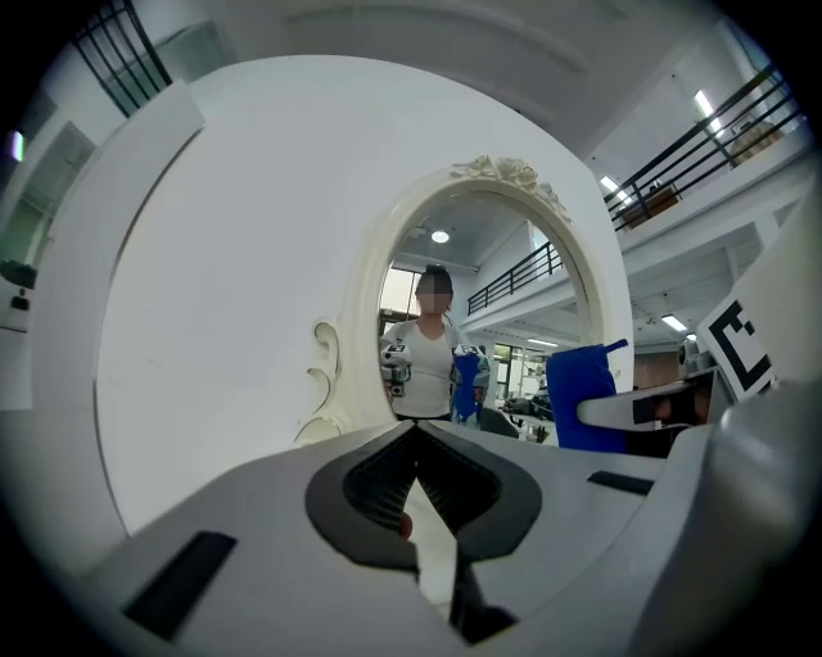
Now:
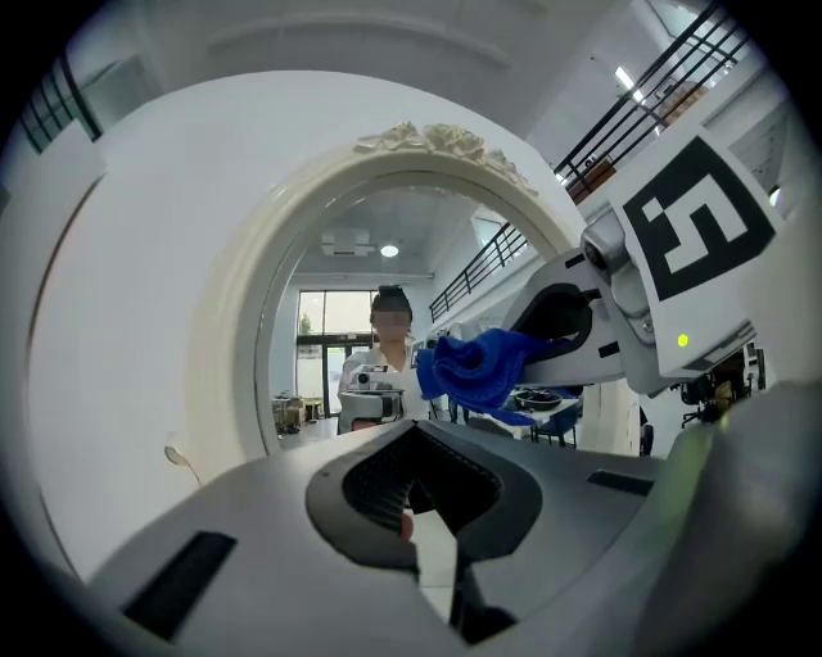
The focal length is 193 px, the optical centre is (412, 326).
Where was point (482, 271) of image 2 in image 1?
[528, 274]
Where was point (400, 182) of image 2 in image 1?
[473, 198]
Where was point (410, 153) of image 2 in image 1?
[485, 180]
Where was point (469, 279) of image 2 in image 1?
[514, 279]
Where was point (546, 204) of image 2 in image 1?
[578, 233]
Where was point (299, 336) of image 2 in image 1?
hidden
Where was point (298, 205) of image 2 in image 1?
[417, 208]
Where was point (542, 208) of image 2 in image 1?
[574, 237]
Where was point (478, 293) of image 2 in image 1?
[520, 295]
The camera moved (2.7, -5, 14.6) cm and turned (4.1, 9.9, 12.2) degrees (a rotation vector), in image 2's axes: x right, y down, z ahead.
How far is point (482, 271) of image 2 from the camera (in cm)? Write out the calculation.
In image 1: (528, 274)
Lens distortion: too large to triangulate
Depth by eye ≈ 429.8 cm
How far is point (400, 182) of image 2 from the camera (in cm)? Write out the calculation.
In image 1: (473, 198)
Lens distortion: too large to triangulate
Depth by eye ≈ 25.0 cm
